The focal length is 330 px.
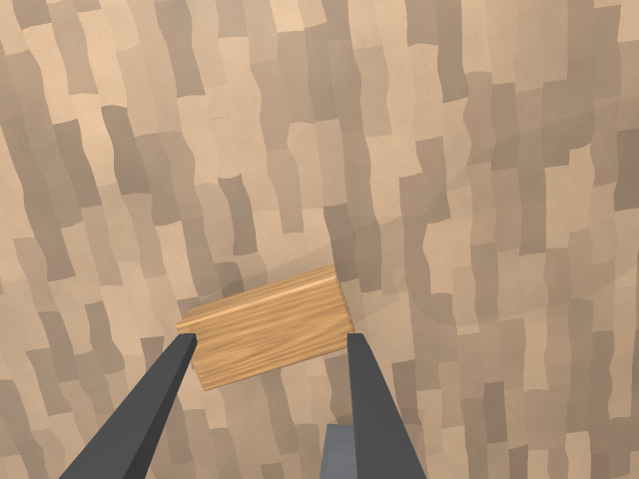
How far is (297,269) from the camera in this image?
0.17m

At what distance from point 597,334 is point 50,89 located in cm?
29.8

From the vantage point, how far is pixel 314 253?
16.5cm

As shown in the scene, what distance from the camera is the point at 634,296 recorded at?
172mm

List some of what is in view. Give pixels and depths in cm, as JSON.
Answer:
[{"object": "block", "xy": [269, 327], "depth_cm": 14.8}]

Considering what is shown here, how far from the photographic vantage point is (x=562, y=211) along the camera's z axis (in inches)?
6.41

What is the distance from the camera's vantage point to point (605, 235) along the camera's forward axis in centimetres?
16.6

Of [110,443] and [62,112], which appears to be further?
[62,112]

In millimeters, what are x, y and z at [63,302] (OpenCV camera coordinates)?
(-131, 32, 167)

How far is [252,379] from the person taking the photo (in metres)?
0.18

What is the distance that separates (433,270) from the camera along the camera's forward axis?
16.8cm

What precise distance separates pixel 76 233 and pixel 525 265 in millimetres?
226

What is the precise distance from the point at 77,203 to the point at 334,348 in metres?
0.14

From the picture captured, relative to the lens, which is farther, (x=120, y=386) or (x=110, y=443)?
(x=120, y=386)

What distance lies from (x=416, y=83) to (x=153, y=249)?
149 millimetres

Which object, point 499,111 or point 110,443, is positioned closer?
point 110,443

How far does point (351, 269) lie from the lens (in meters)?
0.17

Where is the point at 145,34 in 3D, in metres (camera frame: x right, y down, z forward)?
(-0.077, -0.090, 0.144)
